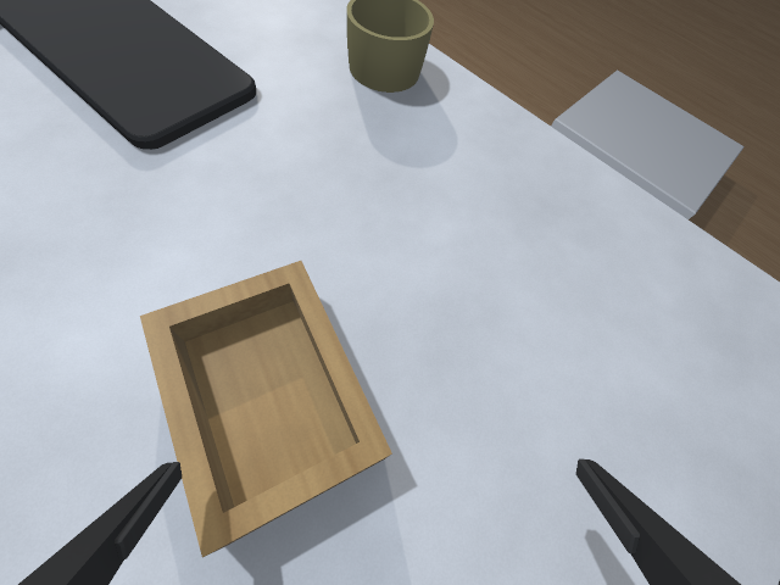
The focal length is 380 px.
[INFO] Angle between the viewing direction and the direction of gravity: 28°
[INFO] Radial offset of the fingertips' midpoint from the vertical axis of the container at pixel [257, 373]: 48 mm
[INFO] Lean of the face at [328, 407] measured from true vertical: 90°
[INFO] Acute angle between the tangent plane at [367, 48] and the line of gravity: 3°
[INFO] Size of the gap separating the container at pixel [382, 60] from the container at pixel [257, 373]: 146 mm
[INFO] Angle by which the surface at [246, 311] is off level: 89°
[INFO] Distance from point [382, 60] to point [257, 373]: 191 mm
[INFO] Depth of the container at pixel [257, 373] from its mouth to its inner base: 16 mm
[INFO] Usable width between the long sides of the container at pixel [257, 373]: 44 mm
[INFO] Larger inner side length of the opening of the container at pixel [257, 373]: 64 mm
